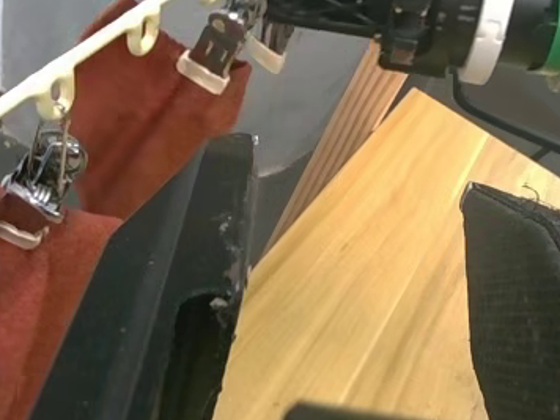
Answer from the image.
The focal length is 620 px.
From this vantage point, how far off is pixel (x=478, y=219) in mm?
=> 98 millimeters
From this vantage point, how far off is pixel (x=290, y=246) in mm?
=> 512 millimeters
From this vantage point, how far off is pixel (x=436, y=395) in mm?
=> 428 millimeters
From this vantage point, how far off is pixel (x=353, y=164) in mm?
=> 585 millimeters
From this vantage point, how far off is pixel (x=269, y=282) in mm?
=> 484 millimeters
